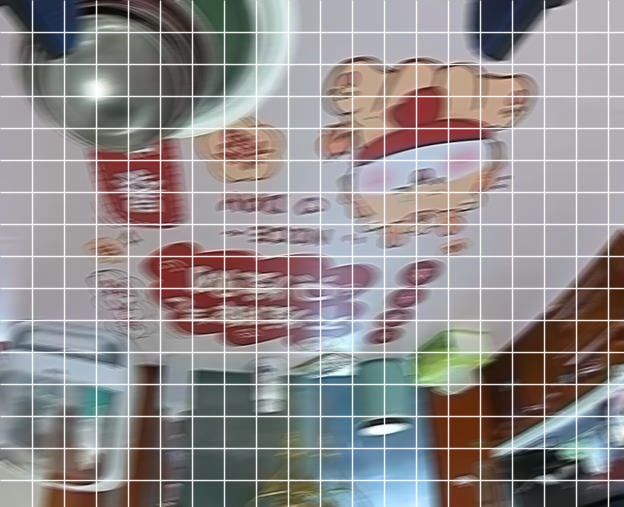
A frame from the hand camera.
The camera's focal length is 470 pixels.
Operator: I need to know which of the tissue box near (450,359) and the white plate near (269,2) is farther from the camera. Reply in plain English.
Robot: The tissue box is the more distant one.
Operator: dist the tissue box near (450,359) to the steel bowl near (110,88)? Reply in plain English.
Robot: Just about 723 mm.
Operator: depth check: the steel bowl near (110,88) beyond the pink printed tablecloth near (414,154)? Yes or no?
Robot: No
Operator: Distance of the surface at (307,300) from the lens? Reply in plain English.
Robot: The camera is 713 mm from the surface at (307,300).
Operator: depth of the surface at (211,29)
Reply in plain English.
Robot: It's about 305 mm away.
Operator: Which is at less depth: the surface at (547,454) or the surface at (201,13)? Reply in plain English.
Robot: The surface at (201,13) is closer.
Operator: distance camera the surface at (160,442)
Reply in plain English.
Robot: Depth: 872 mm.
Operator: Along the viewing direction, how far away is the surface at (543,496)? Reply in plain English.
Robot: About 1960 mm from the camera.
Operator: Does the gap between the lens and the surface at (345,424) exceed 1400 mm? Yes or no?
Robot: No
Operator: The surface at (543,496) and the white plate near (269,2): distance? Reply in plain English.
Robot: I get 2529 mm.
